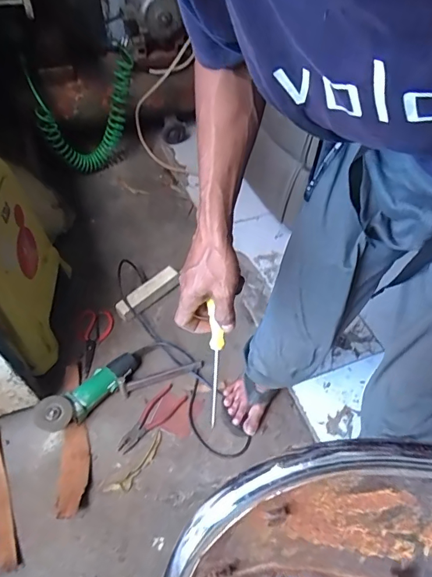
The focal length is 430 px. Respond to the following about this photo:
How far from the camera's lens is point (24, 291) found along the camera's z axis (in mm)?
982

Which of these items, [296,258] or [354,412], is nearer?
[296,258]

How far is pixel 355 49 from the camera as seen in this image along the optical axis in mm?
257

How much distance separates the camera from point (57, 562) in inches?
33.19

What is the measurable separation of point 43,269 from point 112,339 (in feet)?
0.831

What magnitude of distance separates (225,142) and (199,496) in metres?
0.784

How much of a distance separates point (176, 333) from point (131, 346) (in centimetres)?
15.2

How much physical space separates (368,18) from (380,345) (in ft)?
3.467

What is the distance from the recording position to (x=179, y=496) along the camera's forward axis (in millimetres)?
935

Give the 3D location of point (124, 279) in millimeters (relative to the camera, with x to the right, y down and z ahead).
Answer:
(-262, -26, 1239)

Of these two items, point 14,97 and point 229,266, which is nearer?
point 229,266

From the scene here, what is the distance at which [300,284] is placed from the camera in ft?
2.041

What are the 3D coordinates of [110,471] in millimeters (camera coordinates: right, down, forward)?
(-233, 403, 950)

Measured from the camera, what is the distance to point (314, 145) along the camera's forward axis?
111.6 cm

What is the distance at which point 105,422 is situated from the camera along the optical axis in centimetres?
100.9

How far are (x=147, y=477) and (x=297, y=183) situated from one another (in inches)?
33.03

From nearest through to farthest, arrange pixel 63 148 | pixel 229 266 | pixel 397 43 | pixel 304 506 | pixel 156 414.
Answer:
pixel 397 43 → pixel 304 506 → pixel 229 266 → pixel 156 414 → pixel 63 148

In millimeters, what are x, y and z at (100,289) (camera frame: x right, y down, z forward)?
(-328, 2, 1226)

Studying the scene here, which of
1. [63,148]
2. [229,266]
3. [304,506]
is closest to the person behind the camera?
[304,506]

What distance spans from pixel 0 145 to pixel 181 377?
1.056m

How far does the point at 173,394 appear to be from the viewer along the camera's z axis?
1074mm

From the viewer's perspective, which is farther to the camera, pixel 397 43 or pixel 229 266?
pixel 229 266

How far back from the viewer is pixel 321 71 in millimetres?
289
